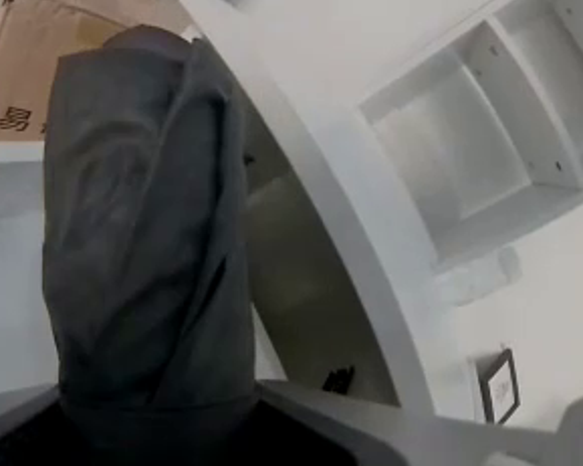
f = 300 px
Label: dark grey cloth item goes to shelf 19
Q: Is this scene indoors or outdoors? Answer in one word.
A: Indoors
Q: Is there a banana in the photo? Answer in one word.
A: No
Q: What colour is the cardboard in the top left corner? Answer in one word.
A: Brown
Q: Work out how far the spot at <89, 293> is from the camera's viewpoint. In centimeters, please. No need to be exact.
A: Approximately 7 cm.
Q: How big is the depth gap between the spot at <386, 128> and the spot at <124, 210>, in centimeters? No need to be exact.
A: Approximately 60 cm.
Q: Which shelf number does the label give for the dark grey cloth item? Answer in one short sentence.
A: The label says it goes to shelf 19.
